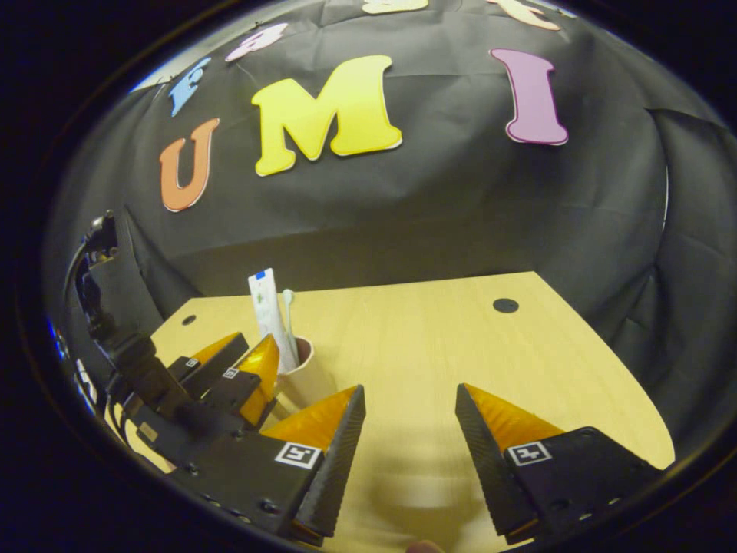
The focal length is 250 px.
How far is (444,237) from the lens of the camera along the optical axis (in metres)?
0.501

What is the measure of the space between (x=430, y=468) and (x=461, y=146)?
0.560 meters

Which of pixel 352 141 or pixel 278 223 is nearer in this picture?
pixel 352 141

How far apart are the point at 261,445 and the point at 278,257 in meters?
0.563

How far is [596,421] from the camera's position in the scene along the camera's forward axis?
14.8cm

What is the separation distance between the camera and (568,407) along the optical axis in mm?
187

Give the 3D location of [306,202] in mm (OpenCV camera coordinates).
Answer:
(-135, -181, 514)

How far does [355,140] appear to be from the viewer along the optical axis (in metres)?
0.435

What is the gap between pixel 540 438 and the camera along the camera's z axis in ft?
0.206

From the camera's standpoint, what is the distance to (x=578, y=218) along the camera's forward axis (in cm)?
40.6

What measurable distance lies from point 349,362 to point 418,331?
0.125 metres

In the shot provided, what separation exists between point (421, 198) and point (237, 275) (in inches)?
20.48

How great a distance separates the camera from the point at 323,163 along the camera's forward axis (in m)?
0.471

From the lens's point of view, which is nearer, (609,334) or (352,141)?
(352,141)

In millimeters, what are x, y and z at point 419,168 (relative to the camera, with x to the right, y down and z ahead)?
(89, -237, 438)

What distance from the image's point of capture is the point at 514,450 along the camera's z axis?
0.182ft

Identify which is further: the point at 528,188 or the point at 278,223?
the point at 278,223

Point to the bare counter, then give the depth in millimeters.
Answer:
[455, 339], 360 millimeters
